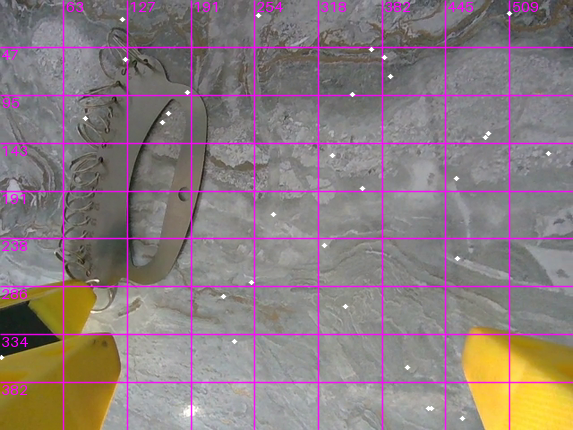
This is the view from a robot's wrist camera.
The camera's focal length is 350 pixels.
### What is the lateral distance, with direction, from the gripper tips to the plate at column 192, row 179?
5.6 centimeters left.

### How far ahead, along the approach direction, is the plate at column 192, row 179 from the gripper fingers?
About 12.4 centimeters.

